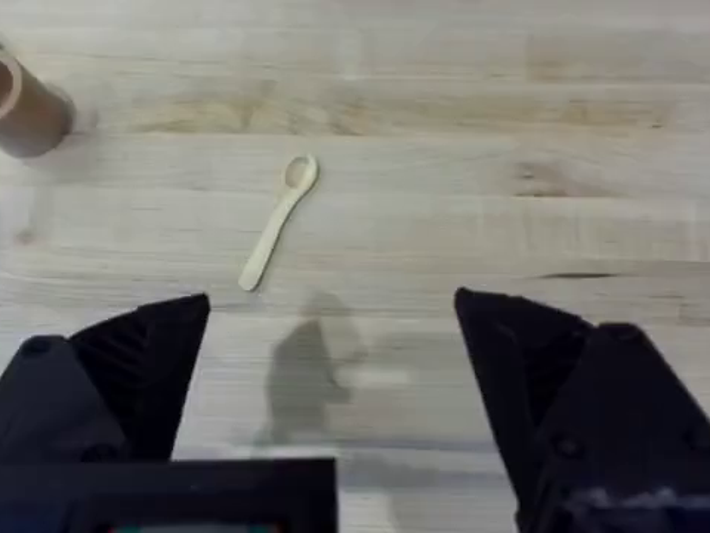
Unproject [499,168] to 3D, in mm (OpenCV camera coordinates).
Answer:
(106, -73, 405)

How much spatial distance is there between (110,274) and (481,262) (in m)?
0.269

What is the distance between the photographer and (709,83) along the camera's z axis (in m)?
0.419

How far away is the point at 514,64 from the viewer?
421mm

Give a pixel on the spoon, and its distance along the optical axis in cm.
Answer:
(278, 224), 39.1 cm

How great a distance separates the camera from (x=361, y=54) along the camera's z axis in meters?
0.422

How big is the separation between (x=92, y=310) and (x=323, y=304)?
0.548 feet

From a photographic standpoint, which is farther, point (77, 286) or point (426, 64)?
point (426, 64)

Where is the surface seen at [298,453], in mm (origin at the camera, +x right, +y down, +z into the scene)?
(-39, 127, 366)

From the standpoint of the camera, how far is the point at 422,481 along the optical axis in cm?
36.3

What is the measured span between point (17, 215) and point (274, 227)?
197 mm

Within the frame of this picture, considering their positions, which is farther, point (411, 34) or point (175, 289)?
point (411, 34)

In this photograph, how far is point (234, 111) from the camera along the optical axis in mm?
412

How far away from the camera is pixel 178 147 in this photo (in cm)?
40.6

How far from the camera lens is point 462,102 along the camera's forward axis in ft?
1.361

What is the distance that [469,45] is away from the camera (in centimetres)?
42.4

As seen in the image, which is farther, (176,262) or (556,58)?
(556,58)

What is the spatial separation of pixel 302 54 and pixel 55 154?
20.7 centimetres
